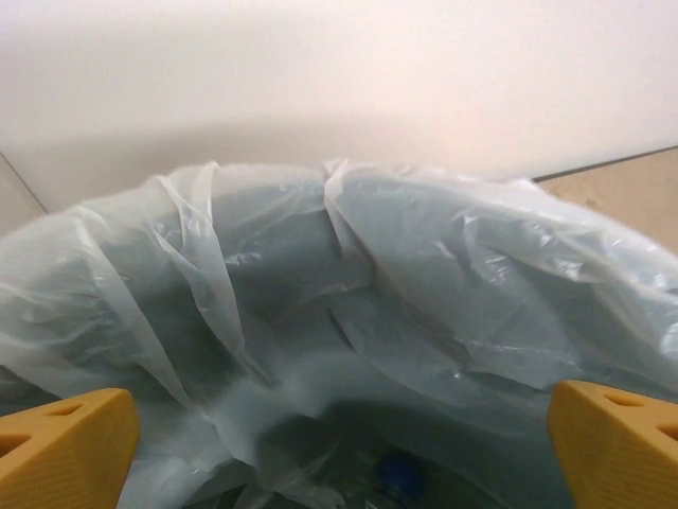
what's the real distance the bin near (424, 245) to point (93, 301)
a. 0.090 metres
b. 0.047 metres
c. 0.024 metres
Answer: a. 0.090 metres
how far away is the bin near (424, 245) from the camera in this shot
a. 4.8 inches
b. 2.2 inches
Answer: a. 4.8 inches
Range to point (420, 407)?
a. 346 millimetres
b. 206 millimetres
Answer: b. 206 millimetres
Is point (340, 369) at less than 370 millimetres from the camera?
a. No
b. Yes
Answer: b. Yes
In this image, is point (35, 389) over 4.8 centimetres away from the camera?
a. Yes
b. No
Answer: a. Yes
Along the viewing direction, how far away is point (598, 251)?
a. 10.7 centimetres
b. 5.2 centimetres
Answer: a. 10.7 centimetres
